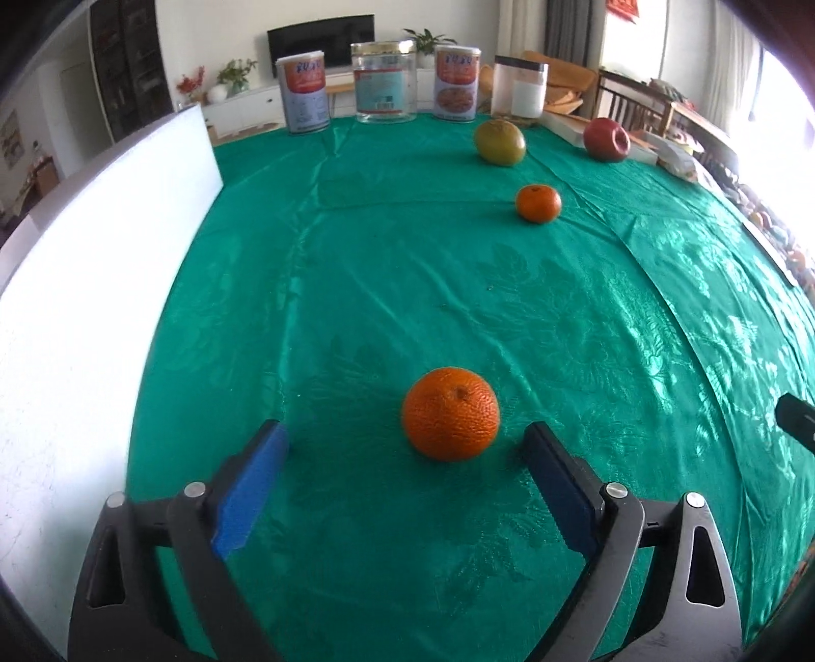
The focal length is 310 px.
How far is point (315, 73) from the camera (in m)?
0.288
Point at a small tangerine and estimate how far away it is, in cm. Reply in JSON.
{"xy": [539, 202], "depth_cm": 19.3}
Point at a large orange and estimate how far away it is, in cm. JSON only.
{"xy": [450, 414], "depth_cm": 9.7}
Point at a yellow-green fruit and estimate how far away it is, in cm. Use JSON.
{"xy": [499, 141], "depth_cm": 24.5}
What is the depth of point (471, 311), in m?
0.156
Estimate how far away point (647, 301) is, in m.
0.163
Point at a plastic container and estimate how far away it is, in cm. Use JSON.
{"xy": [520, 87], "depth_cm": 33.1}
